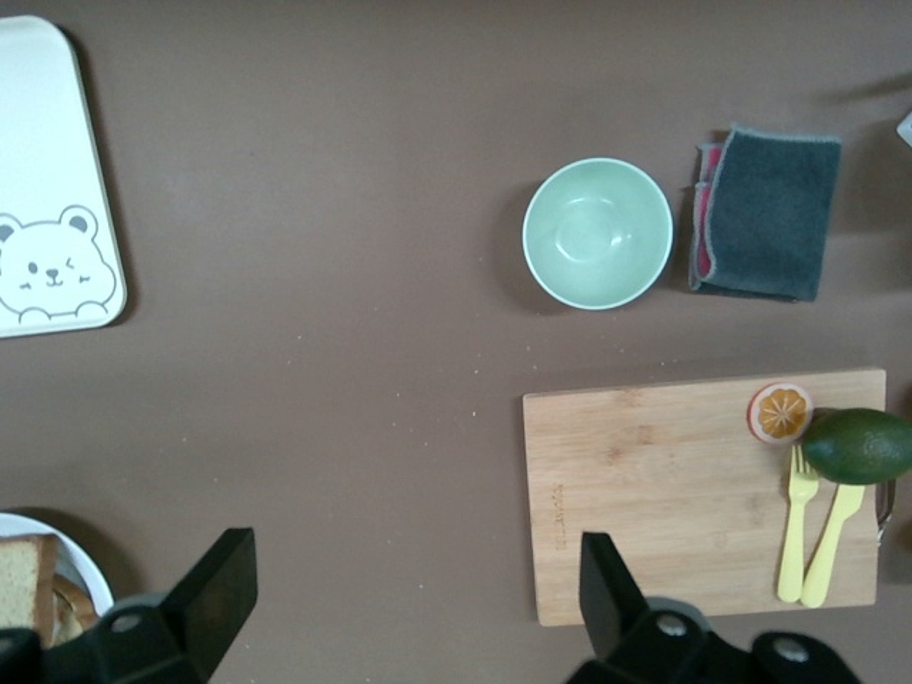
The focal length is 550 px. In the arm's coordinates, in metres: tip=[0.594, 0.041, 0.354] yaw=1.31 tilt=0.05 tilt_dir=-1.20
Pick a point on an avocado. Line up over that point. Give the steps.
Avocado: at (858, 446)
Spot straight below the gripper: (459, 353)
Gap right in the picture ≈ 0.328 m
Gap up in the picture ≈ -0.068 m
Picture right, in the arm's axes = (cos(yaw), sin(yaw)) = (cos(1.31), sin(1.31)) = (0.258, 0.966)
Picture up, in the arm's axes = (-sin(yaw), cos(yaw)) = (-0.966, 0.258)
Move = gap right · picture right + gap up · picture up = 0.328 · (0.258, 0.966) + (-0.068) · (-0.966, 0.258) = (0.150, 0.299) m
New position = tip + move = (0.594, 0.041) + (0.150, 0.299) = (0.744, 0.340) m
Length of the move = √(0.150² + 0.299²) = 0.335 m
Lined up to begin with (within 0.02 m)? 0.335 ≥ 0.02, so no
